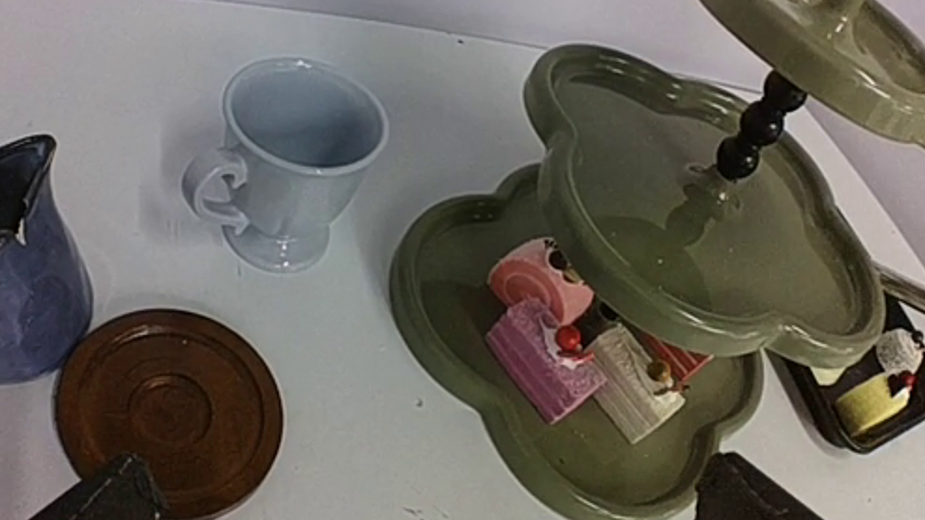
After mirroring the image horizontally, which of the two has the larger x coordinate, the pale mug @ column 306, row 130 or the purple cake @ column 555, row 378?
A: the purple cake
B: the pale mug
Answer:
B
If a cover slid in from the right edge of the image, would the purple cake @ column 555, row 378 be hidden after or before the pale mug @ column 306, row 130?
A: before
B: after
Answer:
A
